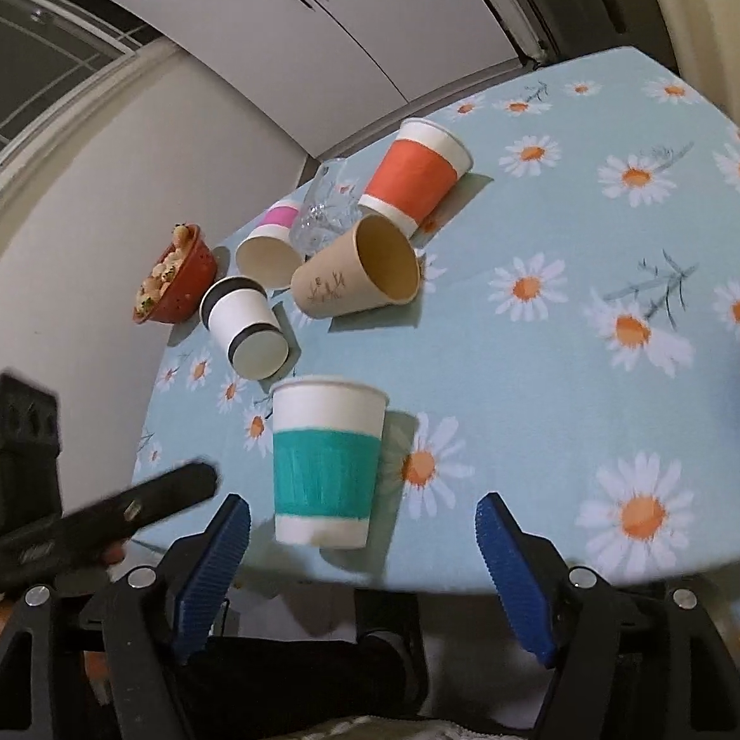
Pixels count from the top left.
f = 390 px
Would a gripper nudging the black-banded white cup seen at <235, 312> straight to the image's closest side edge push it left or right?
Left

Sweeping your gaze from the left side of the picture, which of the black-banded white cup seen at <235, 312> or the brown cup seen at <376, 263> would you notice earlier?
The black-banded white cup

